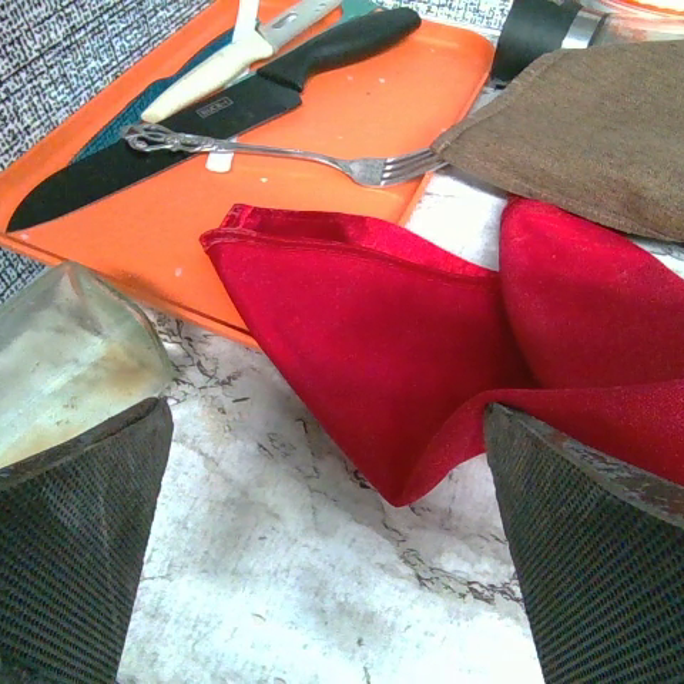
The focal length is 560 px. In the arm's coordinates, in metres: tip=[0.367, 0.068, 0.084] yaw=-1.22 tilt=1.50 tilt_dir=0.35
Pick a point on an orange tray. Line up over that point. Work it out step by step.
Orange tray: at (385, 106)
Going straight down, the gripper lands at: (313, 514)
Gap right in the picture ≈ 0.045 m
Gap up in the picture ≈ 0.268 m
Picture right, in the arm's axes = (cos(yaw), sin(yaw)) = (cos(-1.22), sin(-1.22)) = (0.344, -0.939)
Picture up, in the arm's axes = (-sin(yaw), cos(yaw)) = (0.939, 0.344)
Move = gap right × picture right + gap up × picture up = 0.045 × (0.344, -0.939) + 0.268 × (0.939, 0.344) = (0.267, 0.050) m
Goal = tip + move = (0.367, 0.068) + (0.267, 0.050) = (0.634, 0.118) m
Distance to move = √(0.267² + 0.050²) = 0.272 m
Already lined up (within 0.02 m)? 0.272 ≥ 0.02, so no
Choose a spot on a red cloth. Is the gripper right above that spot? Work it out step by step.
Red cloth: at (395, 335)
Going straight down, the gripper lands at: (313, 514)
Gap right in the picture ≈ 0.035 m
Gap up in the picture ≈ 0.073 m
Picture right, in the arm's axes = (cos(yaw), sin(yaw)) = (cos(-1.22), sin(-1.22)) = (0.344, -0.939)
Picture up, in the arm's axes = (-sin(yaw), cos(yaw)) = (0.939, 0.344)
Move = gap right × picture right + gap up × picture up = 0.035 × (0.344, -0.939) + 0.073 × (0.939, 0.344) = (0.081, -0.008) m
Goal = tip + move = (0.367, 0.068) + (0.081, -0.008) = (0.448, 0.060) m
Distance to move = √(0.081² + (-0.008)²) = 0.081 m
Lined up (within 0.02 m)? 0.081 ≥ 0.02, so no
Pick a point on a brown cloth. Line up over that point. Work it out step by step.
Brown cloth: at (649, 138)
Going straight down, the gripper lands at: (313, 514)
Gap right in the picture ≈ 0.162 m
Gap up in the picture ≈ 0.162 m
Picture right, in the arm's axes = (cos(yaw), sin(yaw)) = (cos(-1.22), sin(-1.22)) = (0.344, -0.939)
Picture up, in the arm's axes = (-sin(yaw), cos(yaw)) = (0.939, 0.344)
Move = gap right × picture right + gap up × picture up = 0.162 × (0.344, -0.939) + 0.162 × (0.939, 0.344) = (0.208, -0.096) m
Goal = tip + move = (0.367, 0.068) + (0.208, -0.096) = (0.575, -0.028) m
Distance to move = √(0.208² + (-0.096)²) = 0.229 m
Already lined up (within 0.02 m)? 0.229 ≥ 0.02, so no
